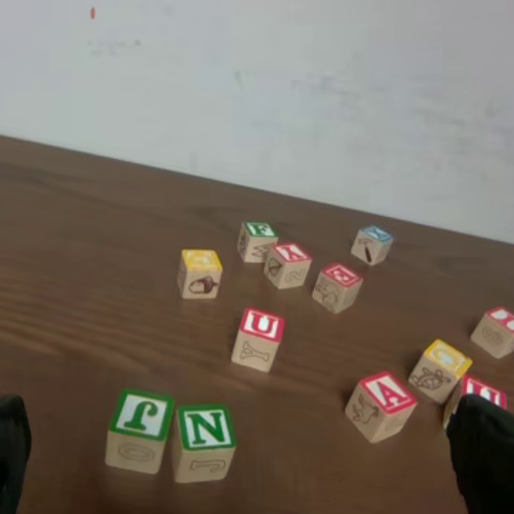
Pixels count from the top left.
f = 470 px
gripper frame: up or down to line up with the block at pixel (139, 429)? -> Down
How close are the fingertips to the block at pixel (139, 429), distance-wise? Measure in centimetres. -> About 16.5 cm
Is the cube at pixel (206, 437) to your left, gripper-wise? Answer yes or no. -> Yes
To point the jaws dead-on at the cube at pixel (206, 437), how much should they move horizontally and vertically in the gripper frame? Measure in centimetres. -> 1.5 cm left, then 12.2 cm down
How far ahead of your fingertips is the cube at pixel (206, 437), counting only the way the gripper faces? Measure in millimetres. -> About 108 mm
